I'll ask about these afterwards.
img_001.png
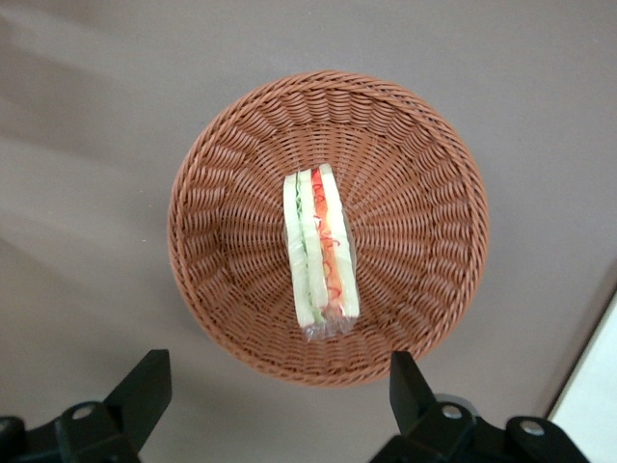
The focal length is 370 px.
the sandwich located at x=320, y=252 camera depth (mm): 300
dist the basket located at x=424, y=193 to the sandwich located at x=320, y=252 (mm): 141
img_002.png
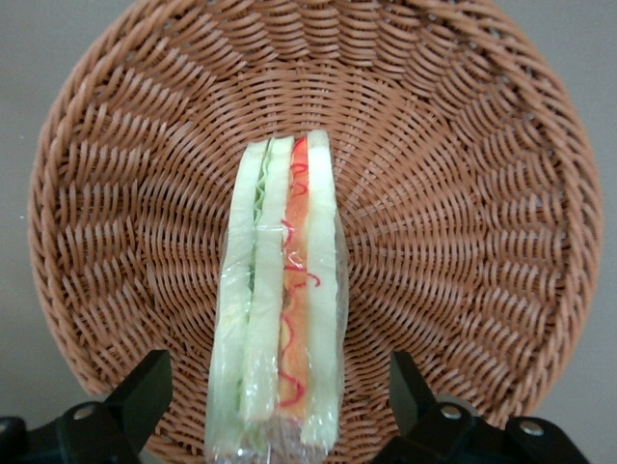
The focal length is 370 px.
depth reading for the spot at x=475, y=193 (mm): 220
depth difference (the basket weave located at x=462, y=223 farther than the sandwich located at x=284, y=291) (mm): 71
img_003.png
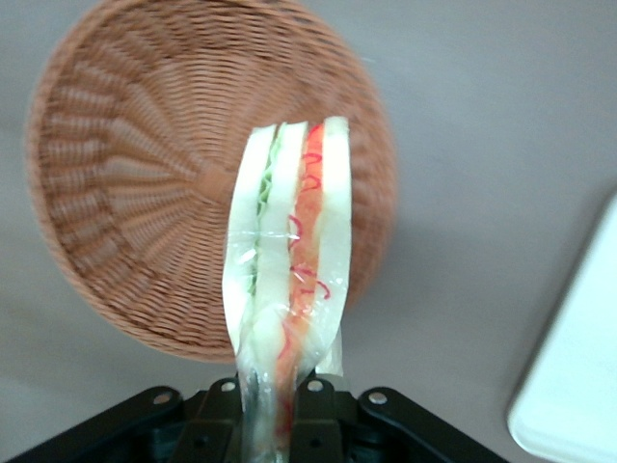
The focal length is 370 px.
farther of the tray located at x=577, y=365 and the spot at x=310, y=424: tray located at x=577, y=365
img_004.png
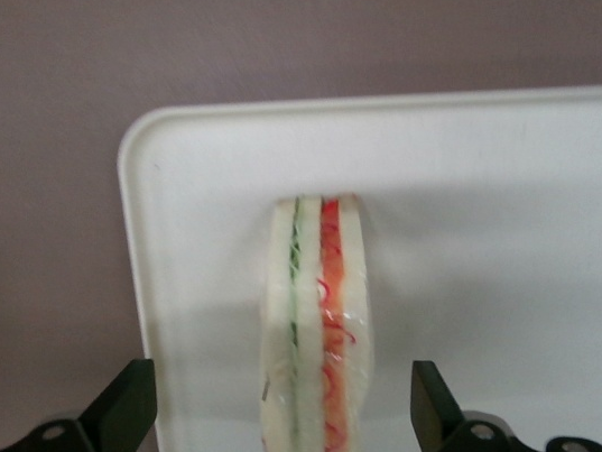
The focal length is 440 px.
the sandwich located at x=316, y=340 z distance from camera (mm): 194
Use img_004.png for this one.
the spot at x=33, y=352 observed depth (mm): 286
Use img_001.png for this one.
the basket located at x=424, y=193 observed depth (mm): 374
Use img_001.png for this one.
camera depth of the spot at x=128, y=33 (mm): 365
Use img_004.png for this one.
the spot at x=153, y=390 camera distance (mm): 149
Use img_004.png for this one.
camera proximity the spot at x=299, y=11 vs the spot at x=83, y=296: spot at x=299, y=11
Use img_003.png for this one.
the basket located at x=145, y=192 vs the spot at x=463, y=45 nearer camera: spot at x=463, y=45
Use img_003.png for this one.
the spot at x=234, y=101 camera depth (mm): 309
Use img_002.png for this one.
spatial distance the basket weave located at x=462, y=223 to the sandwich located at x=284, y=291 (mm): 127
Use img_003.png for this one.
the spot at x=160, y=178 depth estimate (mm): 333
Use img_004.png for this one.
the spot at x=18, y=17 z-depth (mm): 246
